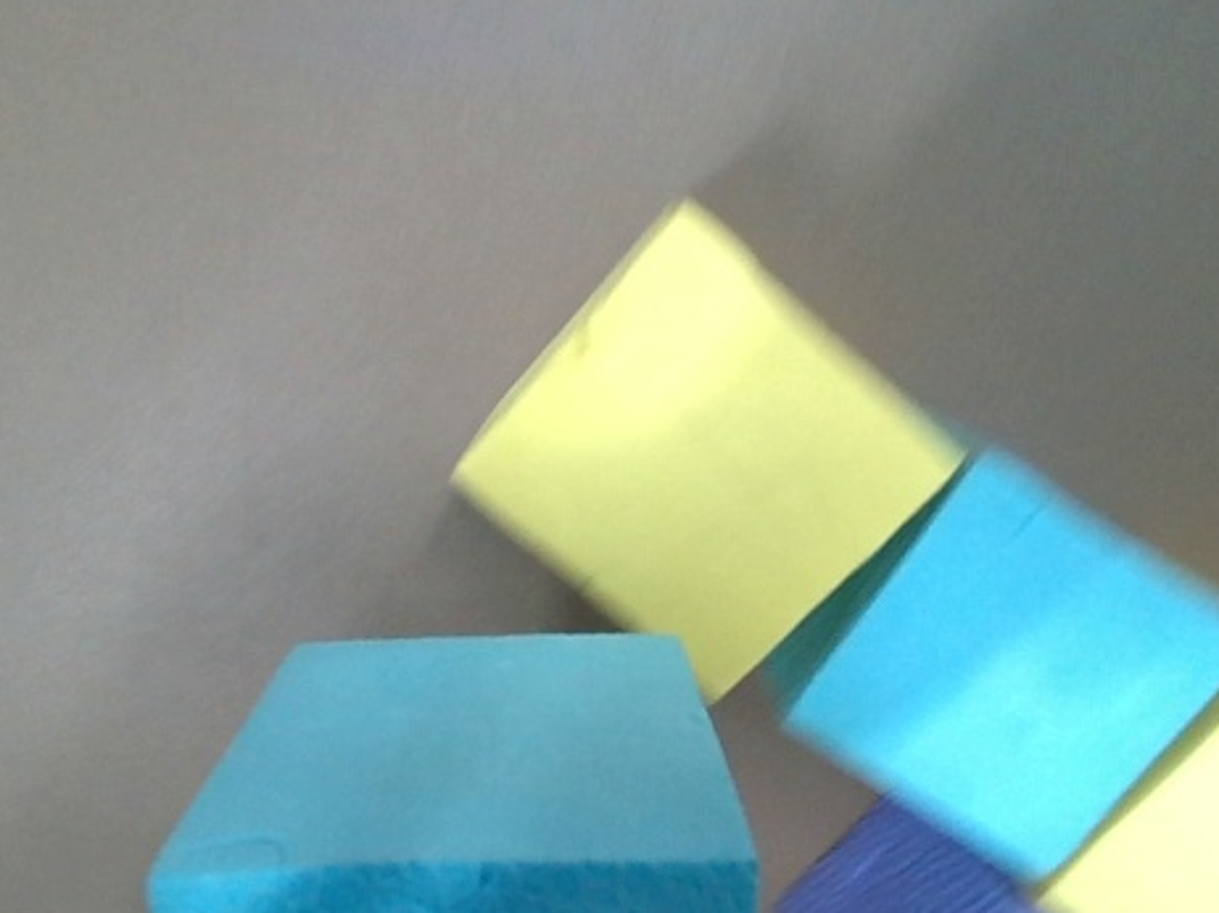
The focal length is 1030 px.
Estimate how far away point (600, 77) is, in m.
0.211
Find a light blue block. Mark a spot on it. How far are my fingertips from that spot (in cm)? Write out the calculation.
Where the fingertips would meet: pixel (490, 901), depth ≈ 16.4 cm
Light blue block: pixel (455, 887), depth ≈ 9.8 cm
Forward = object depth - fingertip depth = 9.8 - 16.4 = -6.6 cm
Right of the fingertips ≈ 0.1 cm
Down from the fingertips ≈ -2.5 cm
Total distance = √(forward² + right² + down²) = √((-6.6)² + 0.1² + (-2.5)²) = 7.1 cm
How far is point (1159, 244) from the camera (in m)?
0.214
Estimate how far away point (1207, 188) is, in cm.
21.0
